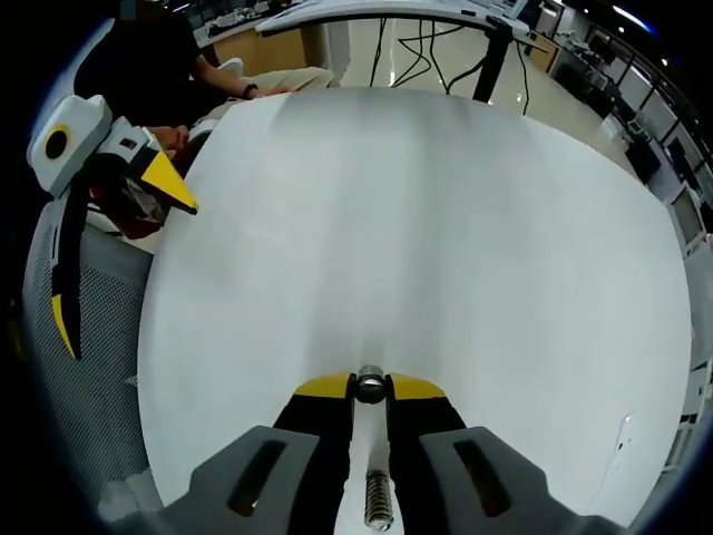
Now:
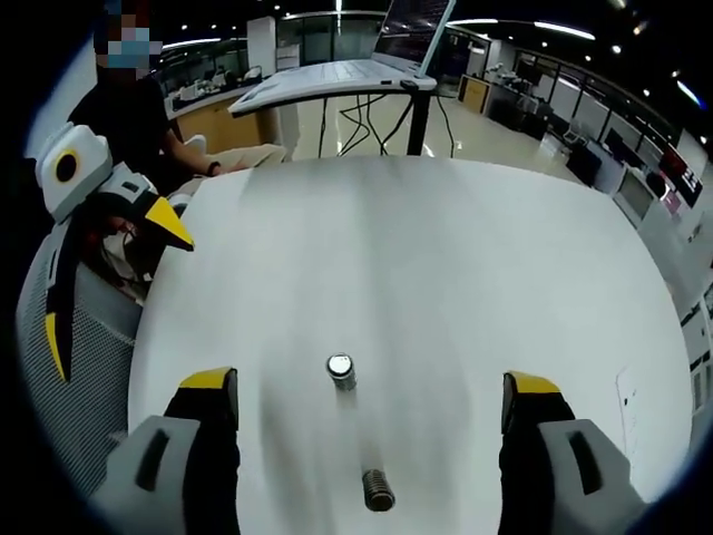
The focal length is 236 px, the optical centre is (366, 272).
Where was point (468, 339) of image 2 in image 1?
[511, 345]
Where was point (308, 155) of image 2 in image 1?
[358, 83]
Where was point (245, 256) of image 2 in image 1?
[270, 200]
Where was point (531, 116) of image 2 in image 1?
[598, 92]
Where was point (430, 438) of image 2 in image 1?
hidden
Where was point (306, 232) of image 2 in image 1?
[348, 175]
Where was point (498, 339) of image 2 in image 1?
[540, 351]
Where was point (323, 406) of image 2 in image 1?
hidden
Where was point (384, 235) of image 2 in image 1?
[443, 194]
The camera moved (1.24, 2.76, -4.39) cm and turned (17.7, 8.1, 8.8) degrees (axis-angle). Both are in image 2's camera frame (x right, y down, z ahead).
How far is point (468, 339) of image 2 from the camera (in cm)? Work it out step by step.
In image 1: (511, 345)
Lens distortion: too large to triangulate
Depth ≈ 19.0 cm
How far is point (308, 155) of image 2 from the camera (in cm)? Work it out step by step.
In image 1: (358, 83)
Lens distortion: too large to triangulate
Depth ≈ 190.7 cm
